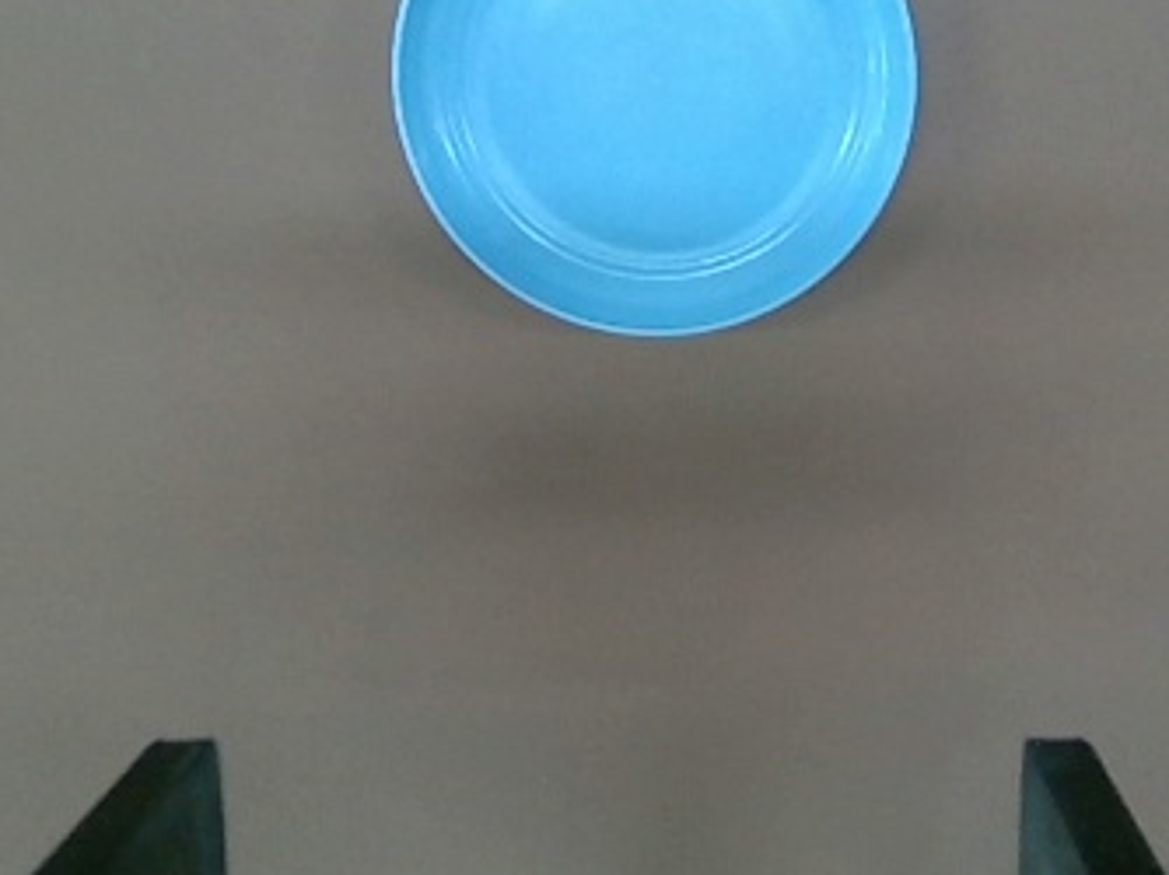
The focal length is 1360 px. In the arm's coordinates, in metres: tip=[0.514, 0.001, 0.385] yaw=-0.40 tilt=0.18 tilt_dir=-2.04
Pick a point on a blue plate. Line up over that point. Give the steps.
Blue plate: pixel (656, 75)
Where the gripper would land: (695, 153)
Error right in the image ≈ -0.015 m
Error up in the image ≈ 0.031 m
Image right, in the arm's axes = (cos(yaw), sin(yaw)) = (cos(-0.40), sin(-0.40)) = (0.921, -0.389)
Image up, in the arm's axes = (-sin(yaw), cos(yaw)) = (0.389, 0.921)
Move = error right × image right + error up × image up = -0.015 × (0.921, -0.389) + 0.031 × (0.389, 0.921) = (-0.002, 0.034) m
New position = tip + move = (0.514, 0.001) + (-0.002, 0.034) = (0.512, 0.035) m
Length of the move = √((-0.002)² + 0.034²) = 0.034 m
Lined up already (within 0.02 m)? 0.034 ≥ 0.02, so no
